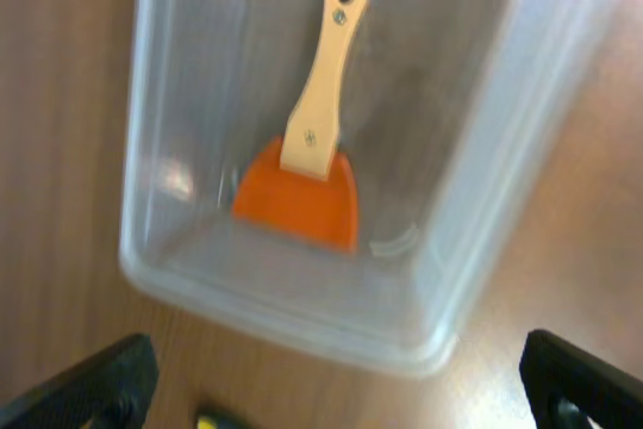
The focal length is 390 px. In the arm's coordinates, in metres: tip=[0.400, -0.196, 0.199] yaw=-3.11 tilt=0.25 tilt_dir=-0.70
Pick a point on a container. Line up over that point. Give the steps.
Container: at (466, 66)
Going straight down, the gripper lands at: (392, 184)
Error right in the image ~ 0.045 m
Error up in the image ~ 0.083 m
Image right, in the arm's axes = (cos(yaw), sin(yaw)) = (cos(-3.11), sin(-3.11)) = (-1.000, -0.032)
Image up, in the arm's axes = (-sin(yaw), cos(yaw)) = (0.032, -1.000)
Move = error right * image right + error up * image up = 0.045 * (-1.000, -0.032) + 0.083 * (0.032, -1.000) = (-0.042, -0.084) m
Target = tip + move = (0.400, -0.196) + (-0.042, -0.084) = (0.358, -0.280) m
Length of the move = sqrt((-0.042)**2 + (-0.084)**2) = 0.094 m
Lined up already (within 0.02 m)? 0.094 >= 0.02, so no
